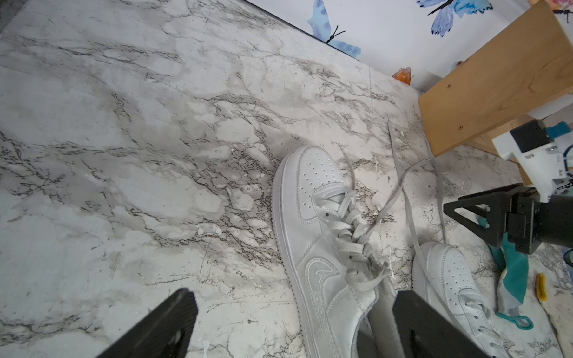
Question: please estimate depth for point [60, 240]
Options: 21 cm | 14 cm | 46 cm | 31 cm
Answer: 21 cm

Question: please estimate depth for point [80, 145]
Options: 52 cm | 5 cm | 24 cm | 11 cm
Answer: 24 cm

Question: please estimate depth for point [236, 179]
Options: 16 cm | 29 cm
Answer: 29 cm

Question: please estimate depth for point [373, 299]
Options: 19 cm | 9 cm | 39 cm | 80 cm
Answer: 19 cm

